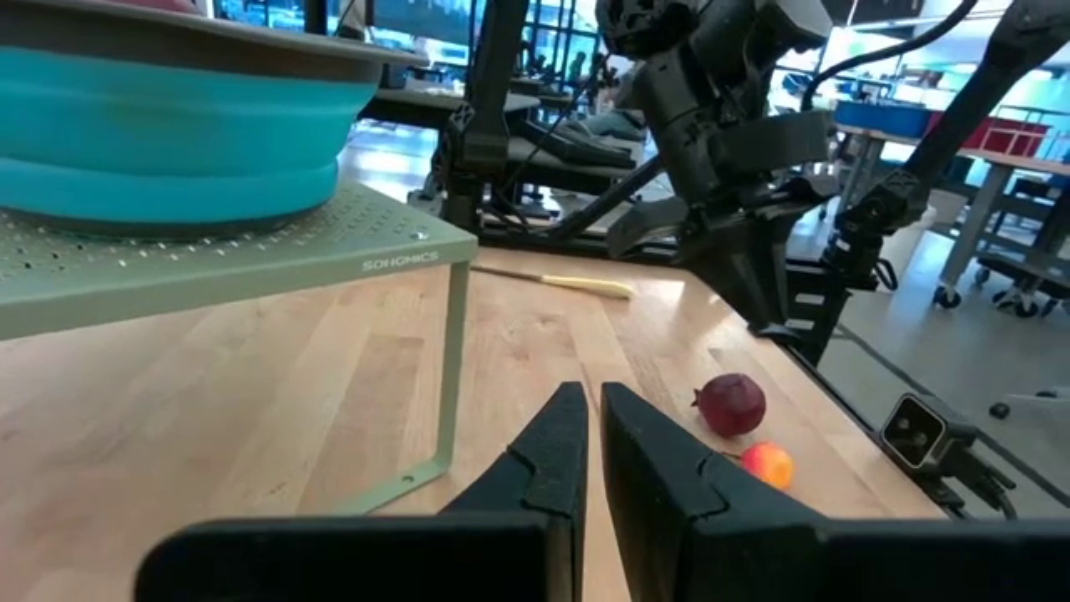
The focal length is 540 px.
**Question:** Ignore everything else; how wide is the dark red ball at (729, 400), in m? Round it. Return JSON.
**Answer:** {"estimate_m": 0.04}

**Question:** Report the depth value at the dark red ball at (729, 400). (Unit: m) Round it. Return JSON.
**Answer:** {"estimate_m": 0.40}

